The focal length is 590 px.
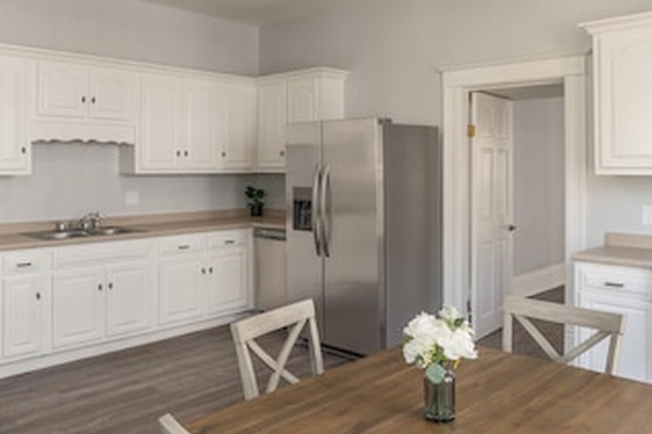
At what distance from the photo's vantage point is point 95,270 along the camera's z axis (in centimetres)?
444

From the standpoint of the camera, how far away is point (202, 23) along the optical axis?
5719mm

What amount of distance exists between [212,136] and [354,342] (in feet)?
7.52

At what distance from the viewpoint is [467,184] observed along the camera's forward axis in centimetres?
484

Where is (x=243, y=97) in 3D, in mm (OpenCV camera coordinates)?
(-824, -1197, 5741)

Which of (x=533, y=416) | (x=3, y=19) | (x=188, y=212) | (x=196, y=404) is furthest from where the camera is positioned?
(x=188, y=212)

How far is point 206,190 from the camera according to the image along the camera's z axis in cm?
587

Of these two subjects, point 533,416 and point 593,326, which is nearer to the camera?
point 533,416

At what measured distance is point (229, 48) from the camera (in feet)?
19.6

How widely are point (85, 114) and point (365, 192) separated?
7.57 ft

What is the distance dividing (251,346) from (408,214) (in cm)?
263

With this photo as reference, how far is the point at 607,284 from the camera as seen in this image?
349 centimetres

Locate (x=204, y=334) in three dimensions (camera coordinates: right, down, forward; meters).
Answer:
(-1.06, 0.99, 5.21)

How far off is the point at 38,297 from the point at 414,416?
3295 millimetres

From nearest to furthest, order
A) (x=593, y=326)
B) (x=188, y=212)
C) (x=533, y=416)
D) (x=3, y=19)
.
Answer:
(x=533, y=416) → (x=593, y=326) → (x=3, y=19) → (x=188, y=212)

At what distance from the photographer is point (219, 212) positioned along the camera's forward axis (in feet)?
19.6

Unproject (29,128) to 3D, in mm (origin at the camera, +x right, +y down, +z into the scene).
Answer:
(-2236, -674, 4299)

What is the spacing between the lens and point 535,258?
682cm

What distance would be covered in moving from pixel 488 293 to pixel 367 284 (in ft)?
4.07

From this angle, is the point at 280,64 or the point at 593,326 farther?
the point at 280,64

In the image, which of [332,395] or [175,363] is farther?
[175,363]

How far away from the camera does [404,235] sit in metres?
4.64

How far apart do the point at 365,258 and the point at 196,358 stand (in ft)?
4.86
